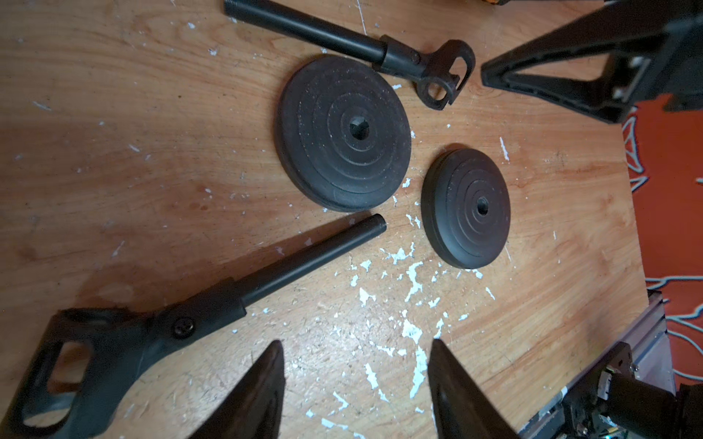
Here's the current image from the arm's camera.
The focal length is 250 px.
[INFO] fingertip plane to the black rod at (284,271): 6.1cm
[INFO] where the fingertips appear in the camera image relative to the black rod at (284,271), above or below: below
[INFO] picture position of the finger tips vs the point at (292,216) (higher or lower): lower
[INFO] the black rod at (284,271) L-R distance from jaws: left: 4.5cm
